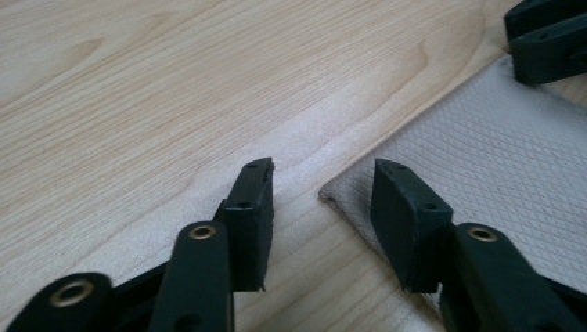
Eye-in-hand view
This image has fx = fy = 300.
Input: In this picture, how far from the camera is the spot at x=457, y=56? Tell me briefly.
Output: Depth: 6.0 inches.
Input: Give the depth of the spot at x=76, y=145 relative to the camera. Tell me briefly.
Output: That's 4.7 inches.
Input: Compute the depth of the spot at x=184, y=123 in camera coordinates. Tell me briefly.
Output: 5.0 inches or so.
